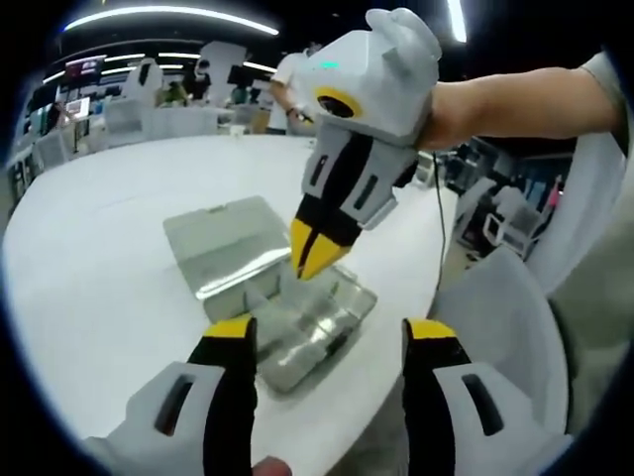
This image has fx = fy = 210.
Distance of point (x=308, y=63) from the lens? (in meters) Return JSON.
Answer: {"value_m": 0.086}
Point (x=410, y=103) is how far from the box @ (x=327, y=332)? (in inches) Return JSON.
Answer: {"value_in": 9.6}
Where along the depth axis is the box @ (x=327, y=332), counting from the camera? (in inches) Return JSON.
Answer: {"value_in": 9.3}
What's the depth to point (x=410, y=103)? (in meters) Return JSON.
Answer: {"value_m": 0.089}
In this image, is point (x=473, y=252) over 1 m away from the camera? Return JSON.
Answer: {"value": true}
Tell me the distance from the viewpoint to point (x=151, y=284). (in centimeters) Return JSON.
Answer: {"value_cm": 20.0}
